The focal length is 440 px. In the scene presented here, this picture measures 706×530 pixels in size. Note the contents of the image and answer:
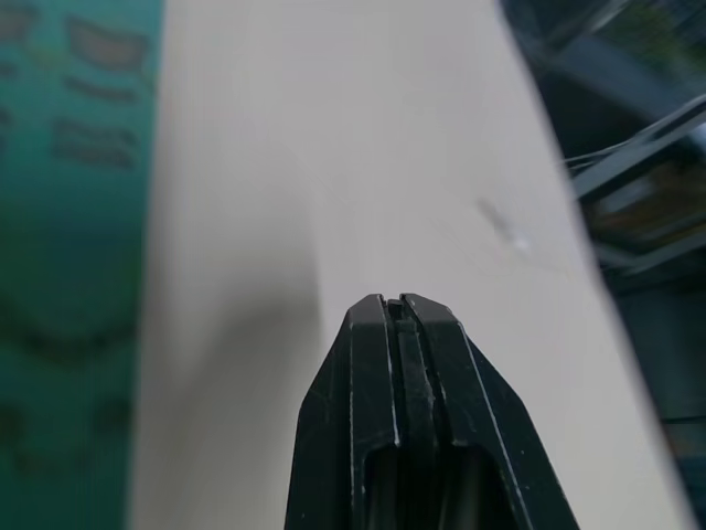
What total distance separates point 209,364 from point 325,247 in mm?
59

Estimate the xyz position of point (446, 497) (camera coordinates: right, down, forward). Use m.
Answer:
(0.014, 0.032, 0.059)

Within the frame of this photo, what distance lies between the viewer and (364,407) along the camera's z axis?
2.41 inches

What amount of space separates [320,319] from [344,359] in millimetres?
66

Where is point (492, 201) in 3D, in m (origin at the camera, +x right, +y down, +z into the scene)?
(0.077, -0.033, 0.227)

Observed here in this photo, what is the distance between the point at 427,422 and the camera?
60mm

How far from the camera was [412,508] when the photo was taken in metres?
0.061

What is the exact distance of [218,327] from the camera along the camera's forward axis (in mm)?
118

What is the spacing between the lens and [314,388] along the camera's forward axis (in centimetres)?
6.8

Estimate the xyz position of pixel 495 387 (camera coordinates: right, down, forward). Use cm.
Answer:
(2.3, 1.8, 6.5)

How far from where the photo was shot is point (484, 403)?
62mm

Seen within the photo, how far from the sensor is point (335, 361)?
72 mm

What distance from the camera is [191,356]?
0.358ft

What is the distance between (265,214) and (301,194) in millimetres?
18

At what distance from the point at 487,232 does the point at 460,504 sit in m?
0.170

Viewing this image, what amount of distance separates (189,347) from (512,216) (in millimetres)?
183

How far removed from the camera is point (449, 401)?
0.062m

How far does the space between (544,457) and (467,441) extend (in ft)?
0.037
